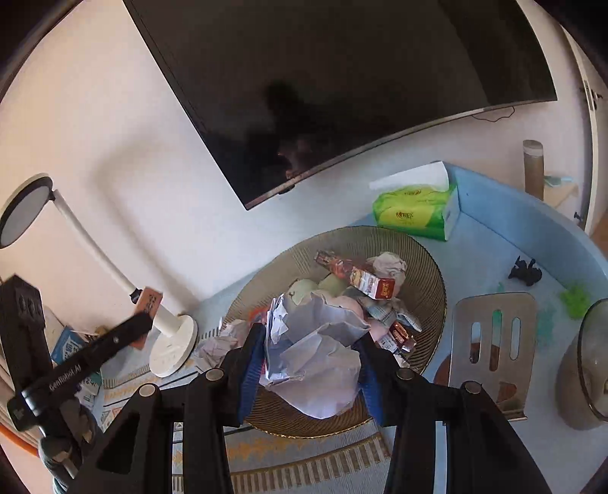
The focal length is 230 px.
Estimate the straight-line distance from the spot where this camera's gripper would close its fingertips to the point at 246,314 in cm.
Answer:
21.1

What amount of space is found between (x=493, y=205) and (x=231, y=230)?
0.462m

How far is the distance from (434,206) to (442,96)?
0.198 meters

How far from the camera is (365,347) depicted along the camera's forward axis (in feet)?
0.322

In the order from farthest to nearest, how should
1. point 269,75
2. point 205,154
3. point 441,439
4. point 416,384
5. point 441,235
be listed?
point 205,154 → point 441,235 → point 269,75 → point 441,439 → point 416,384

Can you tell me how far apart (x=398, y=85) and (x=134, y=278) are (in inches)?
25.13

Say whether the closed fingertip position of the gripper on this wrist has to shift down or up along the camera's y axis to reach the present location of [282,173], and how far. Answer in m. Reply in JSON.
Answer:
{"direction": "up", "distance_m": 0.166}

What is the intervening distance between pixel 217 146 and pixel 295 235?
0.243 metres

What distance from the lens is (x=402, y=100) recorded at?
25.8 centimetres

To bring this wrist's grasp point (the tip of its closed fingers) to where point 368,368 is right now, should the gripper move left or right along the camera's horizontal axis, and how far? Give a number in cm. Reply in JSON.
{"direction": "right", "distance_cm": 2.4}

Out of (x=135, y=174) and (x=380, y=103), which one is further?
(x=135, y=174)

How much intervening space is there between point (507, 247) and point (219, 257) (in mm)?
519

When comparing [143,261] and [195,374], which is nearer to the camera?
[195,374]

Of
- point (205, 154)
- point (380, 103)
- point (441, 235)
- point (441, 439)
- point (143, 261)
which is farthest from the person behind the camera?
point (143, 261)

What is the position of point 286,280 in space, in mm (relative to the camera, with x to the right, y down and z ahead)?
(-30, 17, 348)

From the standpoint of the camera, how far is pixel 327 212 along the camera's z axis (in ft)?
1.481

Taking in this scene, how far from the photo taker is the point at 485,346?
4.73 inches

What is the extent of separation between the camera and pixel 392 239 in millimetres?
272

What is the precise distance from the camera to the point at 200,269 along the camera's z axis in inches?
18.35

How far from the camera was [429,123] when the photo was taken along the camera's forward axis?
0.281 meters

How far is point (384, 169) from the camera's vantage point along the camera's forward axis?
419 mm

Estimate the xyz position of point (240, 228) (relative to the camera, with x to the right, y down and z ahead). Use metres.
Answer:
(-0.128, -0.078, 0.438)

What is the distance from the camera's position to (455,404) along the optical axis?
6.0cm

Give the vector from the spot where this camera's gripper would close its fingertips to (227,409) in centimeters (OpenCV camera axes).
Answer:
(-2.7, 0.9, -6.6)

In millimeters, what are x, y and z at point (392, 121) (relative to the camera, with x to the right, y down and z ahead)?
(126, -216, 276)

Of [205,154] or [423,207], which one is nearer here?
[423,207]

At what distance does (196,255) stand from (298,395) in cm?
41.7
